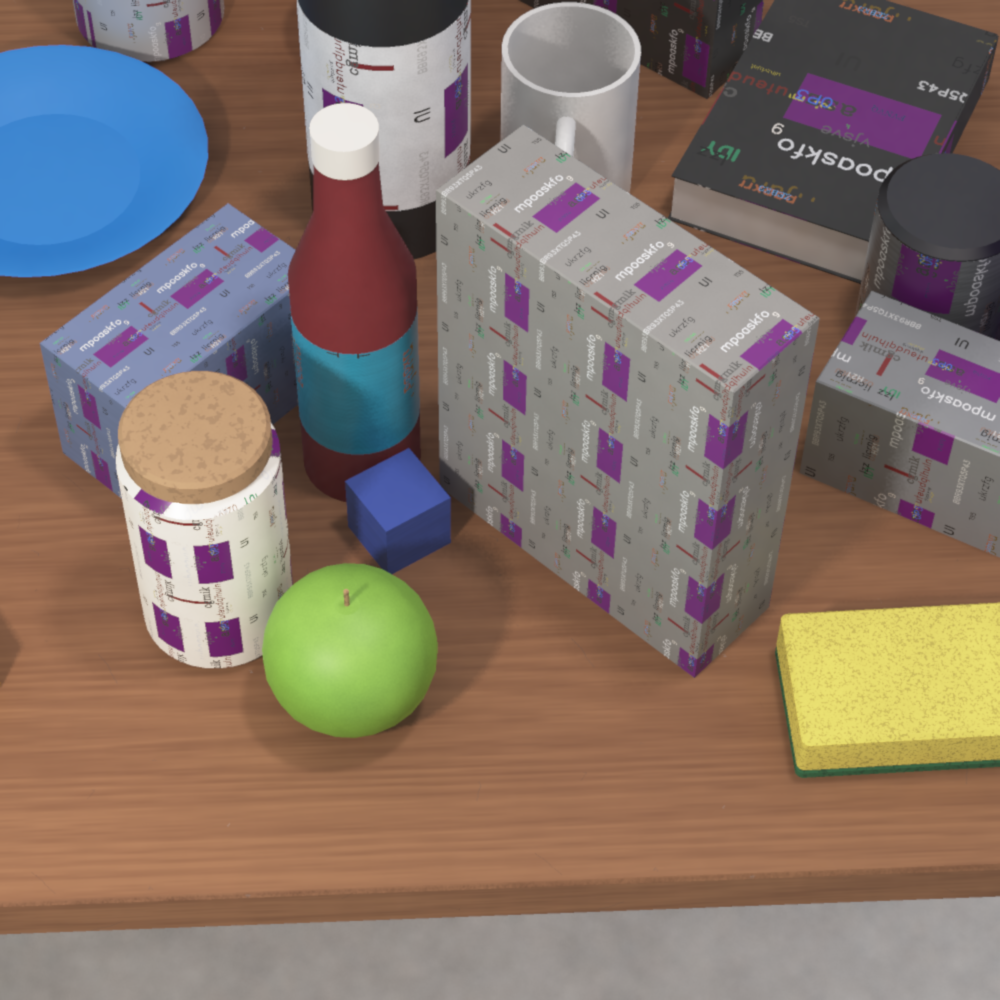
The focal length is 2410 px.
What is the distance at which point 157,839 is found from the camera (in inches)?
43.22

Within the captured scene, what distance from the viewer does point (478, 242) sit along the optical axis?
1.05m

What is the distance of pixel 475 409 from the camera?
1147mm

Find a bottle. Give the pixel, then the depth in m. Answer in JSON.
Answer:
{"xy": [352, 311], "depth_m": 1.103}

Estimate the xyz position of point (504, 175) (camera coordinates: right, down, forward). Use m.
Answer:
(0.002, -0.142, 1.058)

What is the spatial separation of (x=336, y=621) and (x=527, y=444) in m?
0.13

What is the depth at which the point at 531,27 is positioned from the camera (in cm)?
129.8

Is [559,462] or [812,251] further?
[812,251]

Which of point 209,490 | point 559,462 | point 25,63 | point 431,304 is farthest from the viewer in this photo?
point 25,63

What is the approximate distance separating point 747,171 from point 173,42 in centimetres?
34.5

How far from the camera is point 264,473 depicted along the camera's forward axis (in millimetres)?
1066

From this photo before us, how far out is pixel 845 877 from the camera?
1094 millimetres

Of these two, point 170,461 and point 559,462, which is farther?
point 559,462

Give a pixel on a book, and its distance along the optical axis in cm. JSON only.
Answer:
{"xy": [827, 125], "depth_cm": 133.6}

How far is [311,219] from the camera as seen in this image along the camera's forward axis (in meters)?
1.09

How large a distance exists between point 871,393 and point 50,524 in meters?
0.41

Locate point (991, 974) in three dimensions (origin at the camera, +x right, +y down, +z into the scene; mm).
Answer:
(428, 413, 2100)

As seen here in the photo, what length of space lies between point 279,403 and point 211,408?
17.3cm

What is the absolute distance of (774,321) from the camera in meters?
1.01
